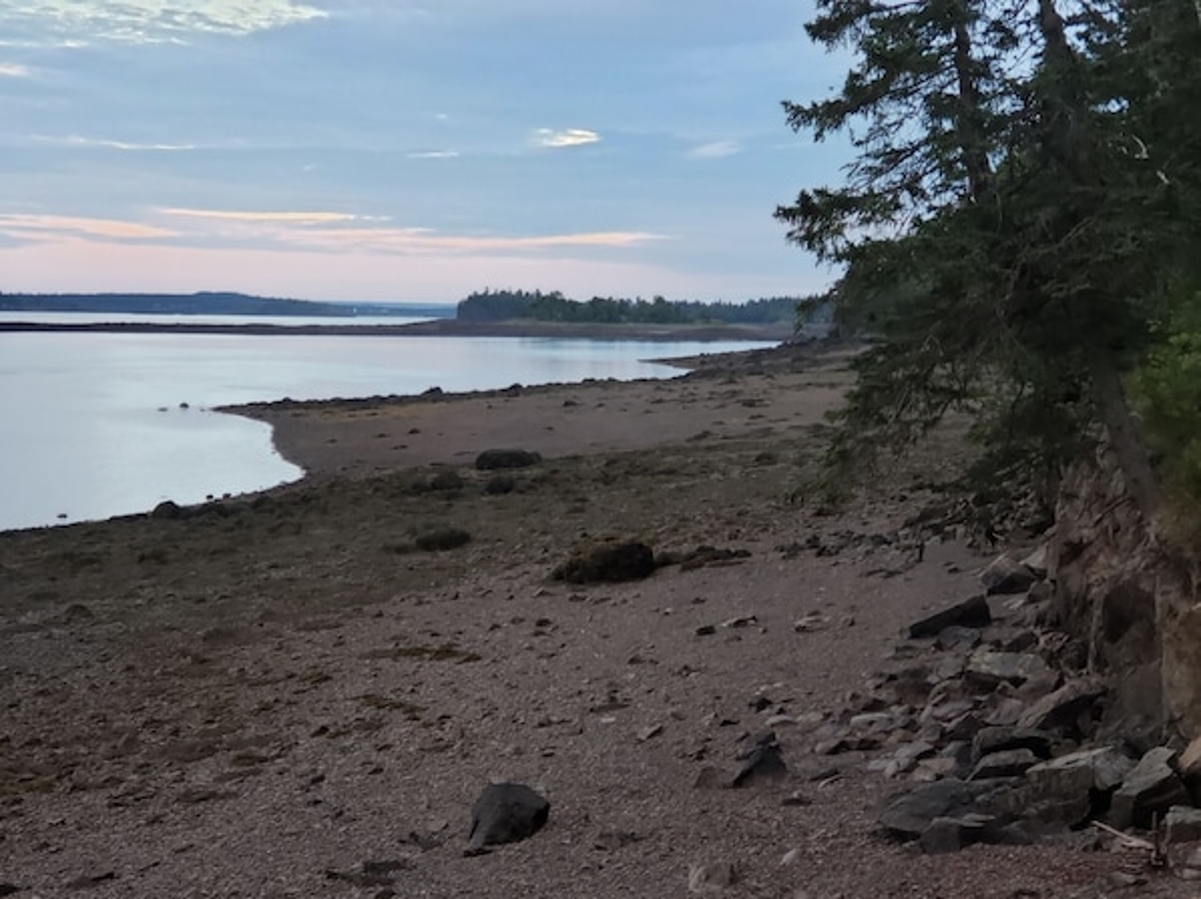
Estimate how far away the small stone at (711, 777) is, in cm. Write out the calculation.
Opposite edges: (694, 778), (730, 778)
Physical size ≈ 17.7 cm
Size in the image = 730 - 694 = 36 px
Focal length ≈ 1350 px
Distance from the camera = focal length × physical size / size in the image = 1350 × 17.7 / 36 = 663.8 cm
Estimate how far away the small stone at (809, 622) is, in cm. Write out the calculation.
Opposite edges: (793, 627), (829, 618)
Physical size ≈ 27.3 cm
Size in the image = √((829 - 793)² + (627 - 618)²) = 37 px
Distance from the camera = focal length × physical size / size in the image = 1350 × 27.3 / 37 = 996.1 cm
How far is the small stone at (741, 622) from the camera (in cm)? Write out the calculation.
Opposite edges: (720, 625), (757, 619)
Physical size ≈ 30.1 cm
Size in the image = √((757 - 720)² + (625 - 619)²) = 37 px
Distance from the camera = focal length × physical size / size in the image = 1350 × 30.1 / 37 = 1098.2 cm
